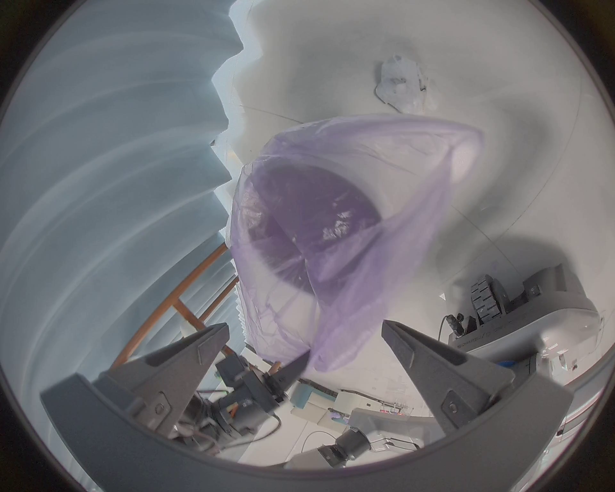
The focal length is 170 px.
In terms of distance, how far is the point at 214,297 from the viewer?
76.1 centimetres

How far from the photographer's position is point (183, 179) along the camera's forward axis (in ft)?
1.188

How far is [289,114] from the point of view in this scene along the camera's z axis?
326mm

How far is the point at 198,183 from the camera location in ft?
1.303

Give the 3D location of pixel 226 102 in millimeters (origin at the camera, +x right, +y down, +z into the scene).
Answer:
(-228, -412, 351)

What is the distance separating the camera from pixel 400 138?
25.4cm

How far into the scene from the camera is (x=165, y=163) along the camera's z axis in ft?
1.049

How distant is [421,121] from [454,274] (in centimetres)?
38.3

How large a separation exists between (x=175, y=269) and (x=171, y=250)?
154 millimetres

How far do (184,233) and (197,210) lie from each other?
0.098 m

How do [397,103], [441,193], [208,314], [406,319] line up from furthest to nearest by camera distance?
[208,314], [406,319], [441,193], [397,103]

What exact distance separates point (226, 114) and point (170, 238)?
0.413 metres

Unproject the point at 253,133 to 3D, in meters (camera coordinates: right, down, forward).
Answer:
(-0.144, -0.310, 0.386)

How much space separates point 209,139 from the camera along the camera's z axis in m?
0.397

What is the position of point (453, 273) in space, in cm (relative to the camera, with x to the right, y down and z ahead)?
(39.6, 7.0, 35.5)

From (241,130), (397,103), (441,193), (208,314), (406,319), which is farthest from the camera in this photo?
(208,314)

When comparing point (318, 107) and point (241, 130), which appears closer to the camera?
point (318, 107)

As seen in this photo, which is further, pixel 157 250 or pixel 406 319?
pixel 406 319

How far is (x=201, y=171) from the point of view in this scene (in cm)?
40.4

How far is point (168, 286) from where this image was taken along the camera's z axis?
0.512 meters

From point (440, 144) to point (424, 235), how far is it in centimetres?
20.4

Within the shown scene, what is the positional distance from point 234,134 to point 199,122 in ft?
0.430
